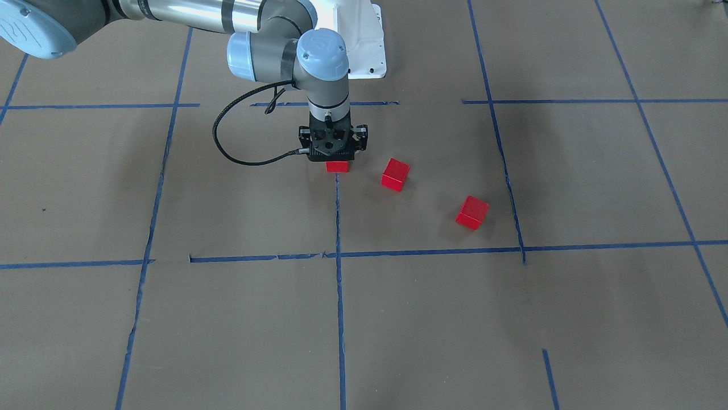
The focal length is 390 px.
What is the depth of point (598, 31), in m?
1.14
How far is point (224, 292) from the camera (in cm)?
79.0
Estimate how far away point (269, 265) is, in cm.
81.6
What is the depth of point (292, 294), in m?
0.80
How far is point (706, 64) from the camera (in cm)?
112.4
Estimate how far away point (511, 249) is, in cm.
85.4
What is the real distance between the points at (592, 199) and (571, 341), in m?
0.34
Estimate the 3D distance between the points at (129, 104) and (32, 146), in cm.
22.7
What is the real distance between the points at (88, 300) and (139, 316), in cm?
11.1
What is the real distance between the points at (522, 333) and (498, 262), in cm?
14.8
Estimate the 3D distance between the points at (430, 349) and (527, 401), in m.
0.20
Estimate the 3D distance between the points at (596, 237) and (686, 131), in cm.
43.0
